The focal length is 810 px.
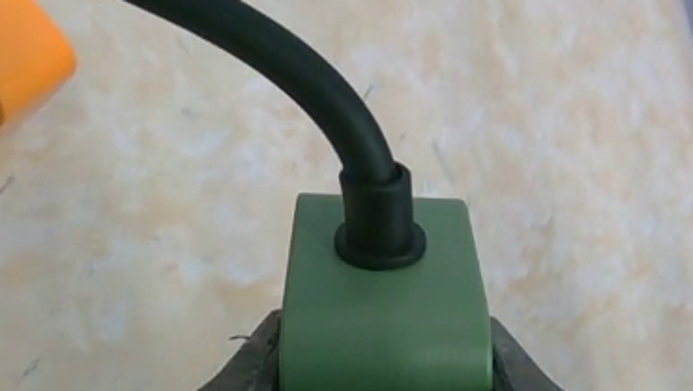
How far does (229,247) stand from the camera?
0.319 m

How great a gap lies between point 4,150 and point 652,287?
0.413 metres

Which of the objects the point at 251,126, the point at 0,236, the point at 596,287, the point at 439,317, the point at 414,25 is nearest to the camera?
the point at 439,317

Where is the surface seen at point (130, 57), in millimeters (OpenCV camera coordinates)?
(-83, -53, 317)

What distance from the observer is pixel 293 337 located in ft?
0.353

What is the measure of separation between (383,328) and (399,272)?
0.012m

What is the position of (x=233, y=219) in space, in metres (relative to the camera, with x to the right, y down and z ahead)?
(-0.045, 0.010, 0.324)

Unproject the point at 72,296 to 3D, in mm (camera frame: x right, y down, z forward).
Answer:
(-91, 34, 271)

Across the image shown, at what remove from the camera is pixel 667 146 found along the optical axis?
1.999 feet

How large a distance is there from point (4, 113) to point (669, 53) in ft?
1.899

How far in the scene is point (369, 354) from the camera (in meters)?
0.106

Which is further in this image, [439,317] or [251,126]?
[251,126]

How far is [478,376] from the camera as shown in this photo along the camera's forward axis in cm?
10.6

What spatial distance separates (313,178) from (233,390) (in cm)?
25.7

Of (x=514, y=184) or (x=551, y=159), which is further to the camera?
(x=551, y=159)

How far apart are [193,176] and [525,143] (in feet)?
0.762

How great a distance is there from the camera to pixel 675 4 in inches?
28.00

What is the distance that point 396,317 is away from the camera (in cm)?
10.9

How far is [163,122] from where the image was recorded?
317mm

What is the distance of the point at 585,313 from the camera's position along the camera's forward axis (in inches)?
18.33

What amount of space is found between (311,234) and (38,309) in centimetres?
17.1

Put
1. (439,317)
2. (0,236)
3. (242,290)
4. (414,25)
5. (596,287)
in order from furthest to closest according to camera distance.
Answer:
(596,287) > (414,25) > (242,290) > (0,236) > (439,317)

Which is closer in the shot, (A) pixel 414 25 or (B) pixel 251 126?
(B) pixel 251 126
